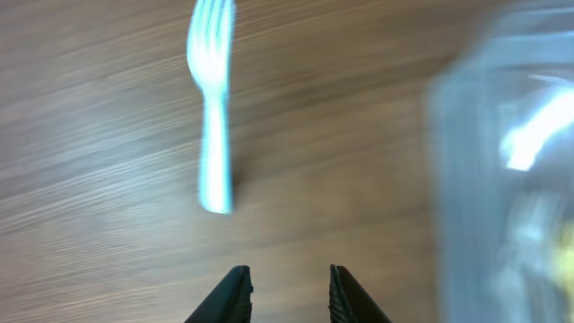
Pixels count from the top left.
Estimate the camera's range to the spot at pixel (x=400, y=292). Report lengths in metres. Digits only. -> 0.257
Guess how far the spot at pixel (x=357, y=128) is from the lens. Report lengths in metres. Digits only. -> 0.258
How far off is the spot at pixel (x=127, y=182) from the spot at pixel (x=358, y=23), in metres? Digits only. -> 0.214
